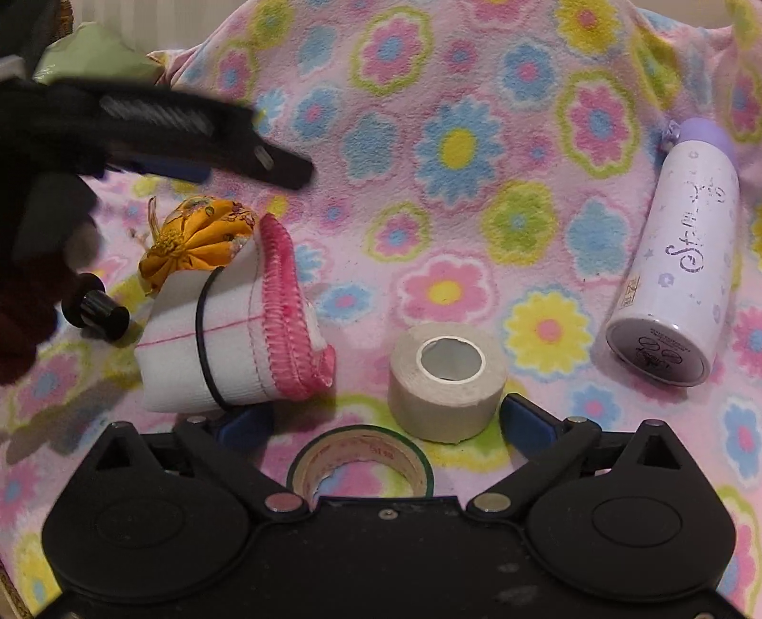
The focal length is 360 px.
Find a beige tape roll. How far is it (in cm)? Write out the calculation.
Location: (448, 368)
Endpoints: (390, 378), (503, 386)
Apparent size = sqrt((503 - 390)**2 + (386 - 378)**2) = 113 px
Physical size ~ 4.2 cm
Distance = focal length * physical size / apparent size = 360 * 4.2 / 113 = 13.4 cm
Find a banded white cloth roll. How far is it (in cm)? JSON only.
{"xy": [268, 349], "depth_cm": 11.2}
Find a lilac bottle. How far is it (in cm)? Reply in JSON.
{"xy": [667, 319], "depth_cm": 11.9}
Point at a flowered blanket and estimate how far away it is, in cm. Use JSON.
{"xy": [482, 143], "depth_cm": 21.4}
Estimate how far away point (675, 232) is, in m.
0.133
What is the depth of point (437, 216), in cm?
23.7
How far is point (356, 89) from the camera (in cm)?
23.3
